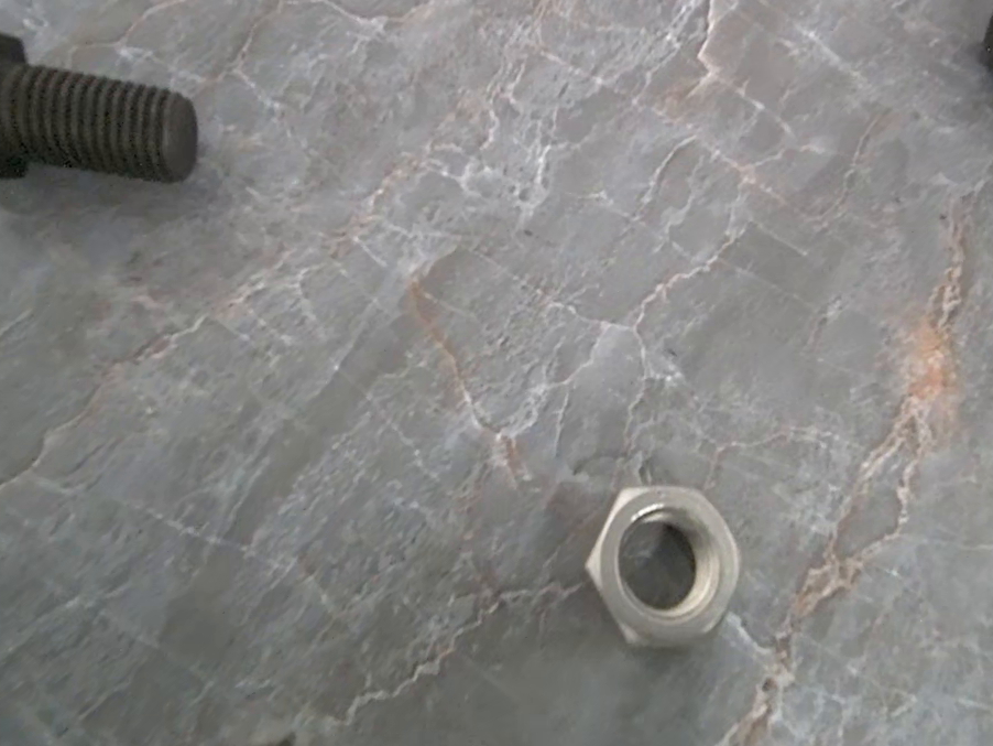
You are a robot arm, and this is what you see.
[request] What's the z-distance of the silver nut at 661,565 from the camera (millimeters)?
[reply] 132 millimeters
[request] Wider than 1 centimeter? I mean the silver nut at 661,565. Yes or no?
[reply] yes
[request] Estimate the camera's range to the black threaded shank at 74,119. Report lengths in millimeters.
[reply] 125 millimeters
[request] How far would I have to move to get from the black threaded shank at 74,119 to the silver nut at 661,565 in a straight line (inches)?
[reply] 4.9 inches
